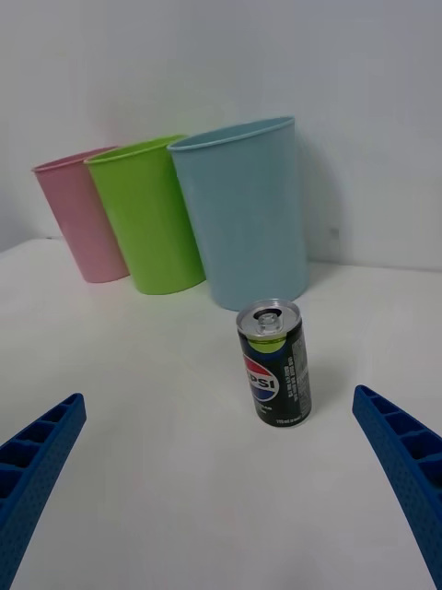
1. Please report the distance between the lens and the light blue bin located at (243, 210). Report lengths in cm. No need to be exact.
about 42cm
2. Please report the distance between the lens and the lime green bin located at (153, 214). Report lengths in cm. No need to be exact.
about 53cm
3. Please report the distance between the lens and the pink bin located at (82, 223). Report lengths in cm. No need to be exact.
about 63cm
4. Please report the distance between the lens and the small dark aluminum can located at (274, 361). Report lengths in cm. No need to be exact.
about 28cm
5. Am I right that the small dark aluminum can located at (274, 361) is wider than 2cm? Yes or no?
yes
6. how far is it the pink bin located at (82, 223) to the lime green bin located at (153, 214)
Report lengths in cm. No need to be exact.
about 18cm
